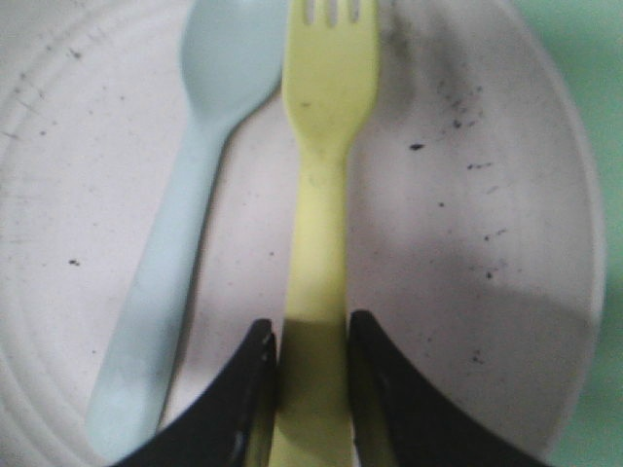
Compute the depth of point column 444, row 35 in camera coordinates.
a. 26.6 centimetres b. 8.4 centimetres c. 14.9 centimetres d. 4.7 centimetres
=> c. 14.9 centimetres
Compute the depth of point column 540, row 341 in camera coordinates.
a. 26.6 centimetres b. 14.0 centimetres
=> b. 14.0 centimetres
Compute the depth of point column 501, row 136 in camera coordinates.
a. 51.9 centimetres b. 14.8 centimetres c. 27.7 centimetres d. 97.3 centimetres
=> b. 14.8 centimetres
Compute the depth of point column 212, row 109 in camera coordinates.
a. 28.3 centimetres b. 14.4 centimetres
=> b. 14.4 centimetres
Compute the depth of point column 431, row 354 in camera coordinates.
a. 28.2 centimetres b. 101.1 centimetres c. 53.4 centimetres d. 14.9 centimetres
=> d. 14.9 centimetres
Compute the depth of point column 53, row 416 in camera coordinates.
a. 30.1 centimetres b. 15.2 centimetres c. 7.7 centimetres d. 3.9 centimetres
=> b. 15.2 centimetres
